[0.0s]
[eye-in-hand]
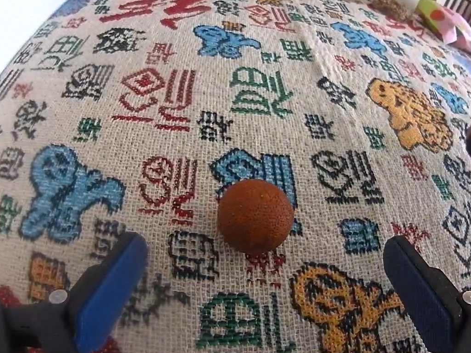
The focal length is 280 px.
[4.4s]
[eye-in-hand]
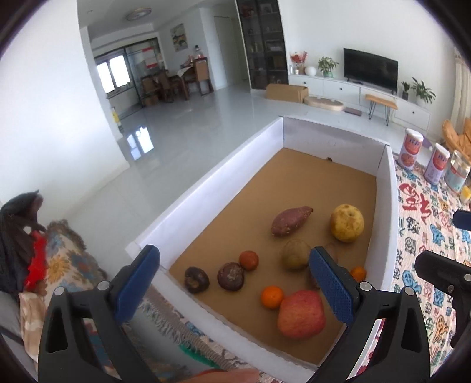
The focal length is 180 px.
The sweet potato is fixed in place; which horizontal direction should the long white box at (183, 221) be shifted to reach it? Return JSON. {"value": "right"}
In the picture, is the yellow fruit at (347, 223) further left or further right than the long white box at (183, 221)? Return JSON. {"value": "right"}
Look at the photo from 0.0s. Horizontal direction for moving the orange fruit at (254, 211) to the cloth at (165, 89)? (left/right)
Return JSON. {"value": "left"}
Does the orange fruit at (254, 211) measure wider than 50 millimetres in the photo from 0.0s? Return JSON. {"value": false}
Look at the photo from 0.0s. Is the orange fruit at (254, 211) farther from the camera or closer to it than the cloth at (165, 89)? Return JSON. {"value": "closer"}
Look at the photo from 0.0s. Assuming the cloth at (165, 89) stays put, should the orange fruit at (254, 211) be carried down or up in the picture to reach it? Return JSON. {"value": "up"}
